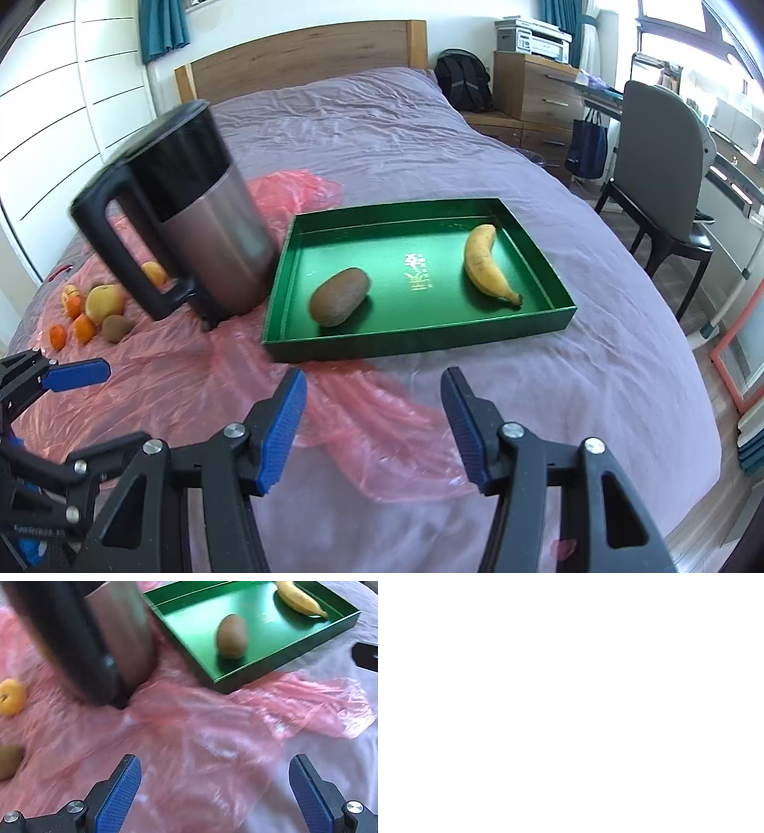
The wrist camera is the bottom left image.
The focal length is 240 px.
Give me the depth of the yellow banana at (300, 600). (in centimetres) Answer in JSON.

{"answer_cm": 34.8}

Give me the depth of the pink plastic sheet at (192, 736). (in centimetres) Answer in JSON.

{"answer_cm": 22.2}

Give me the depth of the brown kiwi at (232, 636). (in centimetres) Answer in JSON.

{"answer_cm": 28.6}

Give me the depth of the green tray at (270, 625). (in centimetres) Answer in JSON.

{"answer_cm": 34.9}

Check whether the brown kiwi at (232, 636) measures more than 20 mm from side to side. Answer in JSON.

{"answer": true}

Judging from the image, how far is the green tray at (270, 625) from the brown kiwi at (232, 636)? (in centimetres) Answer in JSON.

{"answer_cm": 9.6}

